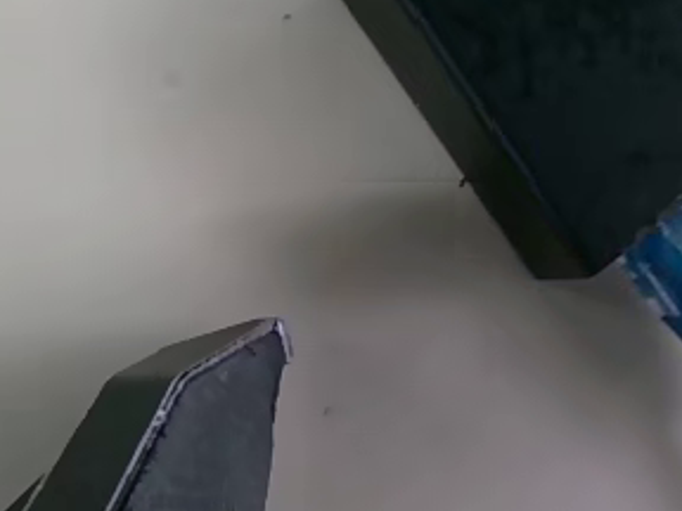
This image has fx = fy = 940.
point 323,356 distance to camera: 110mm
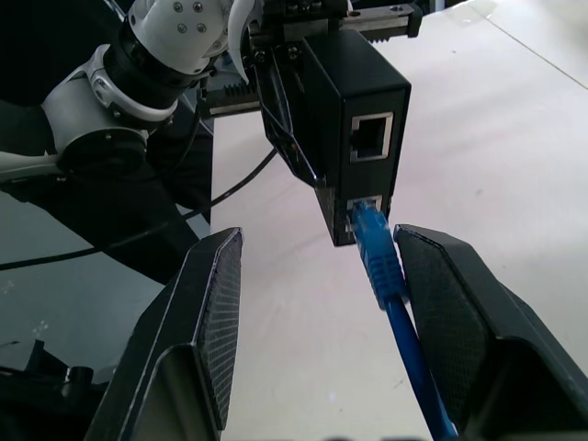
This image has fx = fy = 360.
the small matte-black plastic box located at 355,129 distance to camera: 104mm
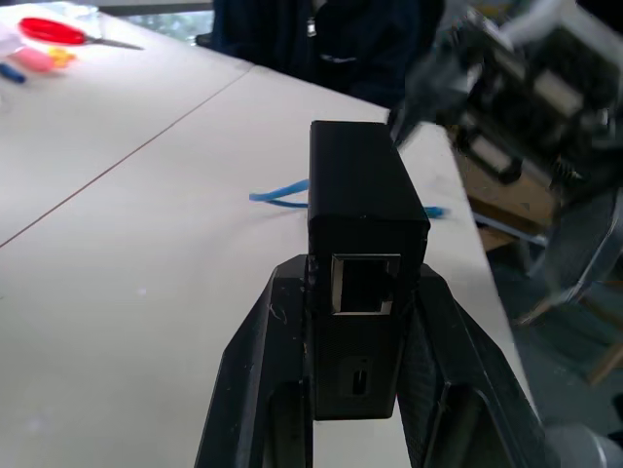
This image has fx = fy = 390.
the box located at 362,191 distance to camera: 76mm
